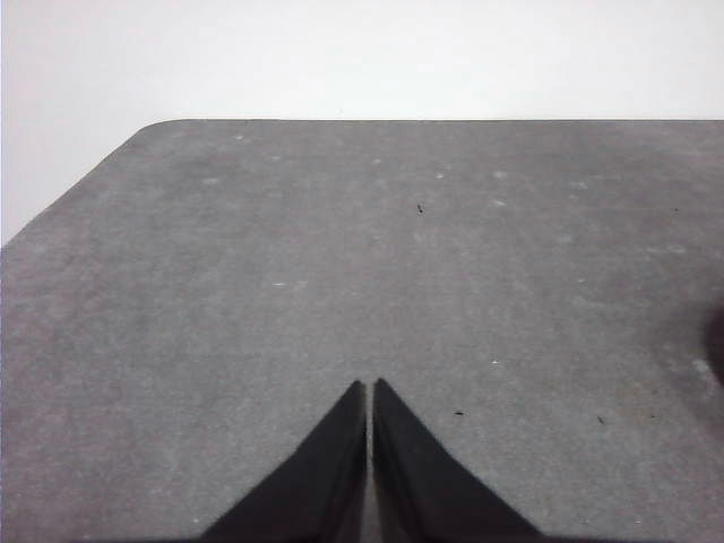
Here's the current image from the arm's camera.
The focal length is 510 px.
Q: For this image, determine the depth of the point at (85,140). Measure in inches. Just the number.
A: 26.9
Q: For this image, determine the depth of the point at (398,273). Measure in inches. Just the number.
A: 15.0
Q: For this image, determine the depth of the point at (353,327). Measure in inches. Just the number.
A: 12.9
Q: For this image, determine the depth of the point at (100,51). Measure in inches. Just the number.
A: 24.8
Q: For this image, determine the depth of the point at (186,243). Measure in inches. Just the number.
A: 16.3
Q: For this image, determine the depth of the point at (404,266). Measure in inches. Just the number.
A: 15.3
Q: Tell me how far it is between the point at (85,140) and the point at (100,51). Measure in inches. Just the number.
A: 4.7
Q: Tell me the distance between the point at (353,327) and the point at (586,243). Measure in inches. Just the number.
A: 8.6
